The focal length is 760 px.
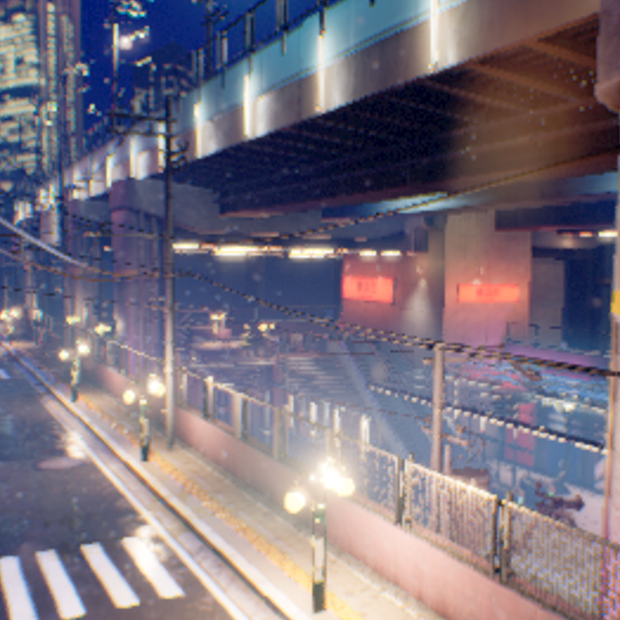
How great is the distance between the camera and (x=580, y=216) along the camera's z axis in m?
37.9

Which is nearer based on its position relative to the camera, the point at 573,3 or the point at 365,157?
the point at 573,3

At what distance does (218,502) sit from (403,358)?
29.8 meters

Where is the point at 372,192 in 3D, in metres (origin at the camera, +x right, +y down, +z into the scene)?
(2.19, -3.74, 24.74)

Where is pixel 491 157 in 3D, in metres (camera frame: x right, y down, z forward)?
(4.71, -3.84, 19.06)

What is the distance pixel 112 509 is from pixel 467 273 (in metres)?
30.1

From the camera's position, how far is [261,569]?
44.0ft

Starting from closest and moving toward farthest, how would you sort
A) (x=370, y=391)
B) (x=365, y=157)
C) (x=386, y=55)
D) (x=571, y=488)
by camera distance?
(x=386, y=55)
(x=365, y=157)
(x=571, y=488)
(x=370, y=391)

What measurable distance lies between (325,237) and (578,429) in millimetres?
16889

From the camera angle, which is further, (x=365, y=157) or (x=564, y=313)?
(x=564, y=313)

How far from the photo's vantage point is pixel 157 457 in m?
21.5

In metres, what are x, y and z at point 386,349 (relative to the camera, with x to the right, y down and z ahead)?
(5.14, 2.59, 47.69)

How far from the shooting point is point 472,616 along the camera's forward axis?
34.7ft

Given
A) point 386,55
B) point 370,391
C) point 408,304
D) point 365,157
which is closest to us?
point 386,55

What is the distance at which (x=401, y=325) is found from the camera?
1854 inches

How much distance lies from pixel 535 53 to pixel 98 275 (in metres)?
39.3

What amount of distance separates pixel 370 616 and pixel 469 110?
504 inches

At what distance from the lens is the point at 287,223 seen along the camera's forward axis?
1534 inches

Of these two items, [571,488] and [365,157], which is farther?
[571,488]

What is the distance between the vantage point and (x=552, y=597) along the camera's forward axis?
379 inches

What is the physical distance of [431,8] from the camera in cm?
1521

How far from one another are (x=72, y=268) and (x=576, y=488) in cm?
3332

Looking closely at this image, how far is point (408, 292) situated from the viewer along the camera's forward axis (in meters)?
46.3
